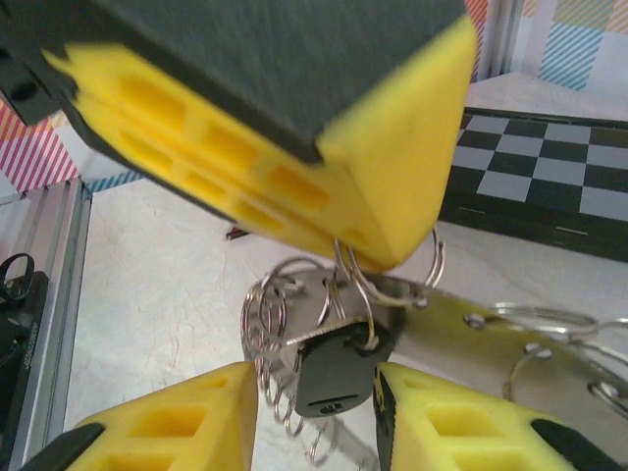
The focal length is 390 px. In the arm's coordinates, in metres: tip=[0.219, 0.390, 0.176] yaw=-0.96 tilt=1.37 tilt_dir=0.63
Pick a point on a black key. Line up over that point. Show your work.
Black key: pixel (334, 377)
Going straight down, the gripper lands at: (315, 382)
Offset right in the picture ≈ 0.004 m
Offset up in the picture ≈ 0.004 m
Picture right, in the arm's axes = (cos(yaw), sin(yaw)) = (cos(-0.96), sin(-0.96)) = (0.574, -0.819)
Picture up, in the arm's axes = (-sin(yaw), cos(yaw)) = (0.819, 0.574)
Move = offset right * picture right + offset up * picture up = 0.004 * (0.574, -0.819) + 0.004 * (0.819, 0.574) = (0.006, -0.001) m
Goal = tip + move = (0.219, 0.390) + (0.006, -0.001) = (0.225, 0.389) m
Distance to move = sqrt(0.006^2 + (-0.001)^2) = 0.006 m
Lined up to begin with (within 0.02 m)? 0.006 < 0.02, so yes
